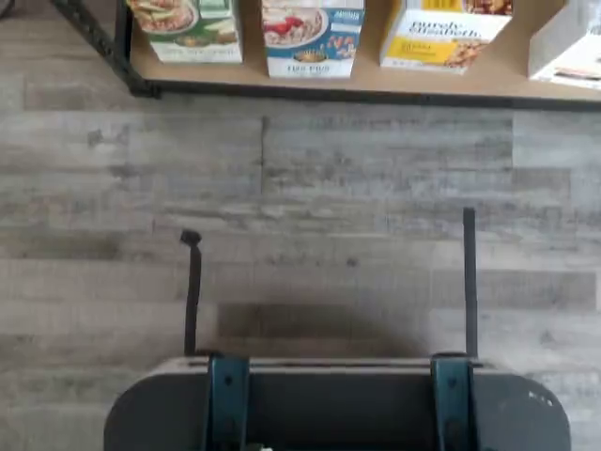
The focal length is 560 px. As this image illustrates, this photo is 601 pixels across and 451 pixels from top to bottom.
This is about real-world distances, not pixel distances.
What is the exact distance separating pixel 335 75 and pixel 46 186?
20.11 inches

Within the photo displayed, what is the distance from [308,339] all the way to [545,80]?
0.554 metres

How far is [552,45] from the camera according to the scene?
0.810 metres

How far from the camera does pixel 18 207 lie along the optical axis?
0.946 metres

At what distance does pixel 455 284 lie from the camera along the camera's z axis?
945mm

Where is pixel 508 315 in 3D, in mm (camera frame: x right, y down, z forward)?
(332, 132, 945)

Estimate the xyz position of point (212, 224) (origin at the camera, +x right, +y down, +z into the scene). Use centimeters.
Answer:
(-16.1, -2.0, 94.7)

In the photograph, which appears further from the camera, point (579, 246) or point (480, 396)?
point (579, 246)

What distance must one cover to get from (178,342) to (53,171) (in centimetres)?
35.3

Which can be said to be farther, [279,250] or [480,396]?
[279,250]

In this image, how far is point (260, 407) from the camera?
598 millimetres

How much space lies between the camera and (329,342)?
3.079ft

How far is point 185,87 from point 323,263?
364mm

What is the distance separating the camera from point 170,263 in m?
0.944

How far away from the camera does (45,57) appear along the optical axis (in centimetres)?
95.8

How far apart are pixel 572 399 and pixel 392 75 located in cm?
60.6

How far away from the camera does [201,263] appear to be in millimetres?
944

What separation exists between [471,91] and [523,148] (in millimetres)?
153

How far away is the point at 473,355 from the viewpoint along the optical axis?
93.5cm

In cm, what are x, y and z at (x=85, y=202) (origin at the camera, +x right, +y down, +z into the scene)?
(-37.0, -5.5, 94.8)

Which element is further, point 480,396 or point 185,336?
point 185,336
